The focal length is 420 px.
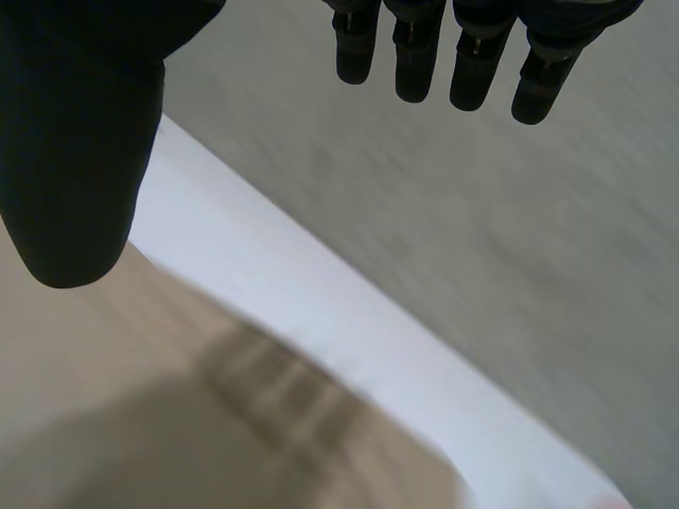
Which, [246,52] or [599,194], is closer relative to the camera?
[599,194]

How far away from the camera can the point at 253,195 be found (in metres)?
0.667

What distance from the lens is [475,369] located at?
0.605m

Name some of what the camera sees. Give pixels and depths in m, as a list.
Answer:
- tan cloth (160, 425): 0.222 m

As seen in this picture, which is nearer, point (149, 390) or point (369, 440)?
point (149, 390)

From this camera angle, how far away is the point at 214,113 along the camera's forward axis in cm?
73.1

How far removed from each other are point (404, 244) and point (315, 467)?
416mm

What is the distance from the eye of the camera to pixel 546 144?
21.79 inches

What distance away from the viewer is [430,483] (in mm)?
313

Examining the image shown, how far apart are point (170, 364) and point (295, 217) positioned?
0.452 m

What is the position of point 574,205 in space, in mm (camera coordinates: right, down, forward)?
(315, -61, 548)

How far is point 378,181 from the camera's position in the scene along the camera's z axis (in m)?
0.639

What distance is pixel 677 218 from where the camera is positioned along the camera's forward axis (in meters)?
0.510

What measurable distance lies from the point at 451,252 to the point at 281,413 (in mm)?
401

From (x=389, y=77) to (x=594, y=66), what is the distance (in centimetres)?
26.6

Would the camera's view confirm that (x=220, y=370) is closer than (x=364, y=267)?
Yes

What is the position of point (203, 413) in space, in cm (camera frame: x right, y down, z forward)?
(-7.8, 9.5, 24.5)

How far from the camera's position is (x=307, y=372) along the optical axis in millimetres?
338
